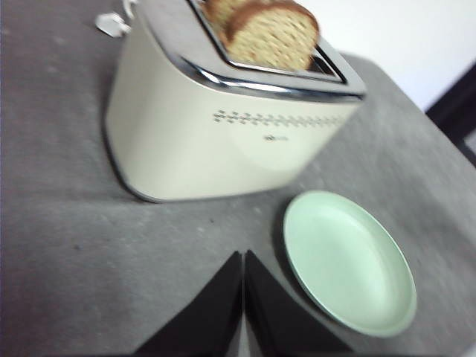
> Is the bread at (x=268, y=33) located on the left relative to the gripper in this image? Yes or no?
no
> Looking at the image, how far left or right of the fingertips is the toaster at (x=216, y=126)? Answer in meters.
left 0.025 m
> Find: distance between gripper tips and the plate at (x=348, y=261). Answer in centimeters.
38.1 cm
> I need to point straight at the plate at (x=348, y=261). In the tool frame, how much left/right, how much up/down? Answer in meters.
right 0.143 m, down 0.198 m
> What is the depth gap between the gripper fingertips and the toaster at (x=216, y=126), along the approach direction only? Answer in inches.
7.4 in
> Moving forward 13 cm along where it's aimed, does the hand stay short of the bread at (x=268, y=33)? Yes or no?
yes
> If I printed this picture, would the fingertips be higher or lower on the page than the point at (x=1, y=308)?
higher
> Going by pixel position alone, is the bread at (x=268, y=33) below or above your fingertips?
above
